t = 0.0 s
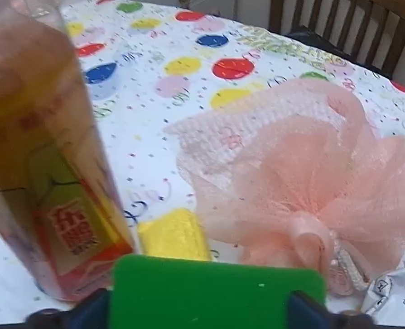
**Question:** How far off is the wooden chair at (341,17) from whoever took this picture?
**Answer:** 90.2 cm

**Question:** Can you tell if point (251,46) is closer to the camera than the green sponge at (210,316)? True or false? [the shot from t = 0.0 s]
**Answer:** False

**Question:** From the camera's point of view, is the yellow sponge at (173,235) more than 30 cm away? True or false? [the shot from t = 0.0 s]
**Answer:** False

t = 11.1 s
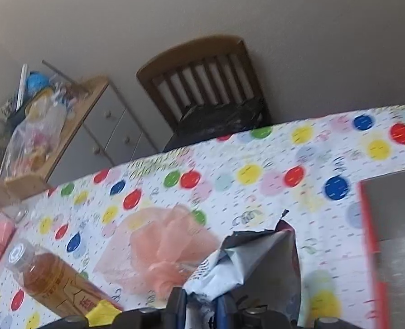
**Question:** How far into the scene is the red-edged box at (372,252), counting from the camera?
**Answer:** 24.9 cm

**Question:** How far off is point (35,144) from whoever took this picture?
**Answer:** 93.0 cm

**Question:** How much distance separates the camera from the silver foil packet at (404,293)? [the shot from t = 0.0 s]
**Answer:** 15.7 cm

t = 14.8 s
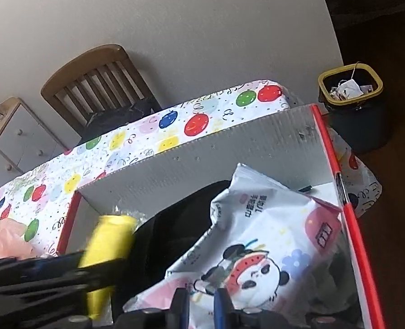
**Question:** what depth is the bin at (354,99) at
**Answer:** 109.3 cm

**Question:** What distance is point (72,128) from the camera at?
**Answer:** 144.3 cm

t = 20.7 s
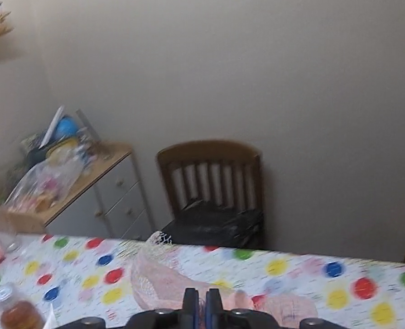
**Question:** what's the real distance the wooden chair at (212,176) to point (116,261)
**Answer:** 70.0 cm

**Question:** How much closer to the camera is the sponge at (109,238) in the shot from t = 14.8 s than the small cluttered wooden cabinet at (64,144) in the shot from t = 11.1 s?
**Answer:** 73.1 cm

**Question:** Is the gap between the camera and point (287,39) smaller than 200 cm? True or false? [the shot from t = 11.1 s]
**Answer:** True

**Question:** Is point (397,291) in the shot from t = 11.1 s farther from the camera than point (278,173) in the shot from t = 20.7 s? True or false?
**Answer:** False

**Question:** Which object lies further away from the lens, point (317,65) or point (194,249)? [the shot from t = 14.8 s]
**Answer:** Point (317,65)

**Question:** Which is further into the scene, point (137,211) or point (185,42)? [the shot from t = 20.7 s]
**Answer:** Point (137,211)

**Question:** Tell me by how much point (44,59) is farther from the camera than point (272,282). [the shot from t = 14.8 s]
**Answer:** 103.4 cm

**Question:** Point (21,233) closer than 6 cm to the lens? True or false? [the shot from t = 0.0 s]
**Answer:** False

